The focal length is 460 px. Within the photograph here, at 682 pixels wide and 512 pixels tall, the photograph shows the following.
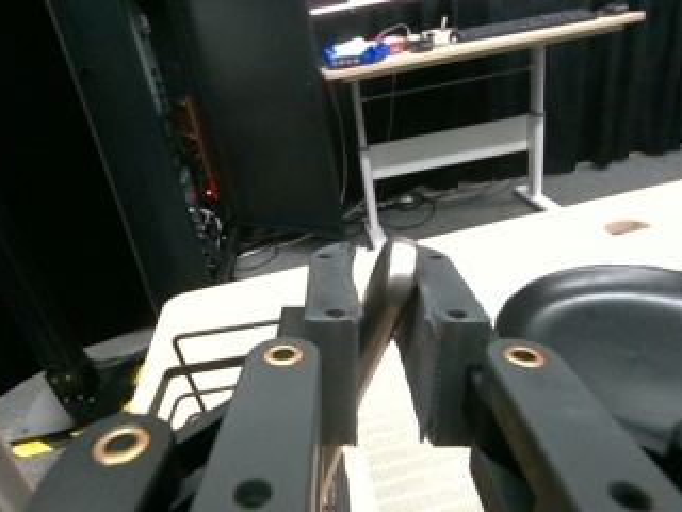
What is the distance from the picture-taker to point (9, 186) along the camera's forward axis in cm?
114.8

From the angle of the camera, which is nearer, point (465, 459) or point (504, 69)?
point (465, 459)

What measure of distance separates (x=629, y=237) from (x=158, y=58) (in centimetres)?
172.2

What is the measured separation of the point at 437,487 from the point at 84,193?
47.00 inches

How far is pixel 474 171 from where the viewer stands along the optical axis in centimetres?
228.0

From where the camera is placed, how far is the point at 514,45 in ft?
4.619

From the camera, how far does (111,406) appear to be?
1.285m

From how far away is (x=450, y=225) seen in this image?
6.484 feet

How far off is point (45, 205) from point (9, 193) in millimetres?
87

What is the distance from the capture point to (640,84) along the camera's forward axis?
216.4 centimetres

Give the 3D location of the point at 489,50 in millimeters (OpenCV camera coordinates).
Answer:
(451, -627, 1412)

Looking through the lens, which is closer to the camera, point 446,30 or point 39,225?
point 39,225

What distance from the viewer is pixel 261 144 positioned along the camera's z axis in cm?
177.6

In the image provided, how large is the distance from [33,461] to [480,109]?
204.4 cm

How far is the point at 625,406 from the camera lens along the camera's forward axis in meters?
0.319

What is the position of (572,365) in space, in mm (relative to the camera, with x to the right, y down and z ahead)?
(178, 84, 357)

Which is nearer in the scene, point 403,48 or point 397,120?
point 403,48

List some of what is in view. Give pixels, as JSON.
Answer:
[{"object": "cutlery handle", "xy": [384, 293]}]
